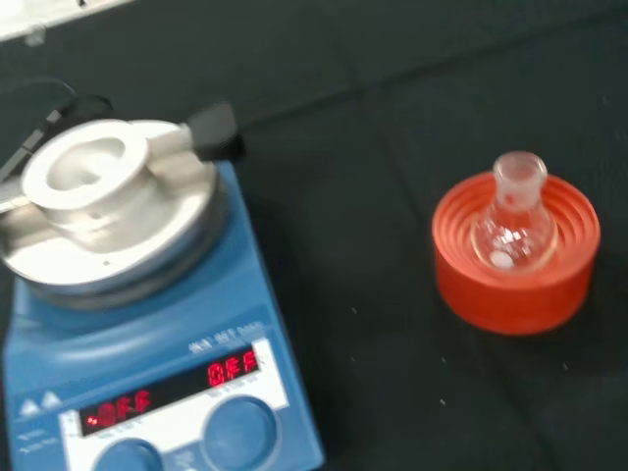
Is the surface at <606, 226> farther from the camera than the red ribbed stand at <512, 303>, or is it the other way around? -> the surface at <606, 226>
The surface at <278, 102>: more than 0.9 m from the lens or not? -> no
